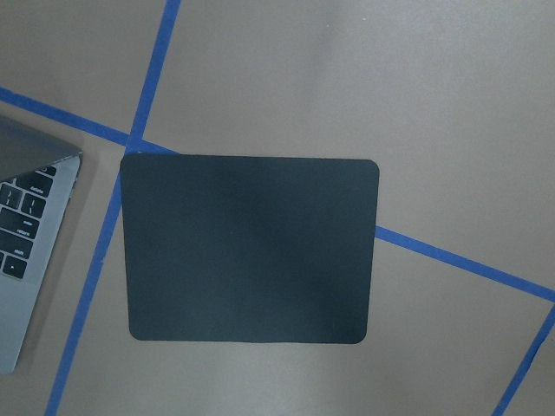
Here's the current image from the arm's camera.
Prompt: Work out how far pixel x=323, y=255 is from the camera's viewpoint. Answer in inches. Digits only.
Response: 13.4

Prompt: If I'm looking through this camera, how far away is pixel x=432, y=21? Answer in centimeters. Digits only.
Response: 30.3

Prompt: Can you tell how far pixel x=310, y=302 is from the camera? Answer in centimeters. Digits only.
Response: 35.1

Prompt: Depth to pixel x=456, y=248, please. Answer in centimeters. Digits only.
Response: 34.4

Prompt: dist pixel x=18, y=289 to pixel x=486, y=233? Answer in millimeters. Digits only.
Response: 399

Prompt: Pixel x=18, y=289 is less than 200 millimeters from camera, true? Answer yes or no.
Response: no

